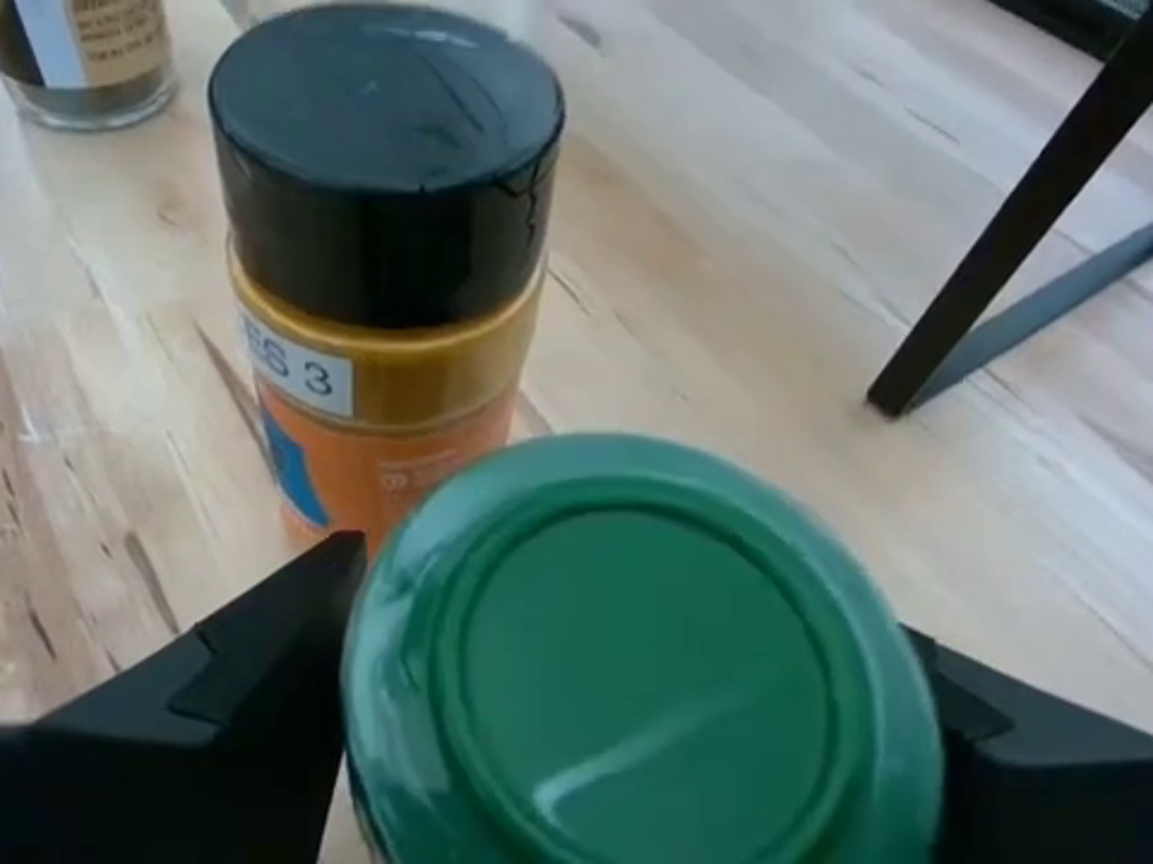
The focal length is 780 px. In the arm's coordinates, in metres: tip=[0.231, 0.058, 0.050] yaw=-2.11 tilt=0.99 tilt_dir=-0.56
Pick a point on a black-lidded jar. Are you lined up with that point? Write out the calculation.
Black-lidded jar: pixel (395, 267)
Spot straight below the gripper: (509, 715)
Error right in the picture ~ -0.020 m
Error up in the picture ~ 0.020 m
Picture right, in the arm's axes = (cos(yaw), sin(yaw)) = (cos(-2.11), sin(-2.11)) = (-0.513, -0.858)
Picture up, in the arm's axes = (-sin(yaw), cos(yaw)) = (0.858, -0.513)
Move = error right * picture right + error up * picture up = -0.020 * (-0.513, -0.858) + 0.020 * (0.858, -0.513) = (0.027, 0.007) m
New position = tip + move = (0.231, 0.058) + (0.027, 0.007) = (0.258, 0.065) m
Distance to move = sqrt(0.027**2 + 0.007**2) = 0.028 m
Lined up (within 0.02 m)? 0.028 >= 0.02, so no
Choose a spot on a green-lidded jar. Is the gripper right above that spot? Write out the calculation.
Green-lidded jar: pixel (637, 649)
Spot straight below the gripper: (509, 715)
Error right in the picture ~ 0.002 m
Error up in the picture ~ -0.027 m (as if seen from straight overhead; perspective puts the point's pixel above the landing spot)
Picture right, in the arm's axes = (cos(yaw), sin(yaw)) = (cos(-2.11), sin(-2.11)) = (-0.513, -0.858)
Picture up, in the arm's axes = (-sin(yaw), cos(yaw)) = (0.858, -0.513)
Move = error right * picture right + error up * picture up = 0.002 * (-0.513, -0.858) + (-0.027) * (0.858, -0.513) = (-0.024, 0.012) m
New position = tip + move = (0.231, 0.058) + (-0.024, 0.012) = (0.207, 0.070) m
Distance to move = sqrt((-0.024)**2 + 0.012**2) = 0.027 m
Lined up (within 0.02 m)? 0.027 >= 0.02, so no
